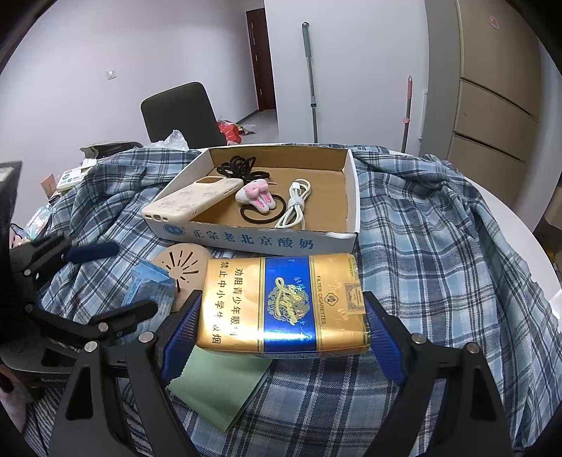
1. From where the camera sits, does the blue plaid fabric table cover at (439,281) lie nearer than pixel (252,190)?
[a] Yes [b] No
[a]
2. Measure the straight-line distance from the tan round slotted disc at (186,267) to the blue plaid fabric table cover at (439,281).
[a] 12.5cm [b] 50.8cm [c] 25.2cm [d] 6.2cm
[c]
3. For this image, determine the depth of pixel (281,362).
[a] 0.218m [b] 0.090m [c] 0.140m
[c]
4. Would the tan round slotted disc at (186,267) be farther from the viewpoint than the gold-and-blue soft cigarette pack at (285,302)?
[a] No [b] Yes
[b]
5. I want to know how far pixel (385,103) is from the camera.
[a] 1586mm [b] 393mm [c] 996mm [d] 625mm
[c]
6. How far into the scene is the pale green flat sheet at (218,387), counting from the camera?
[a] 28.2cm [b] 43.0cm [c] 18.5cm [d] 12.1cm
[d]
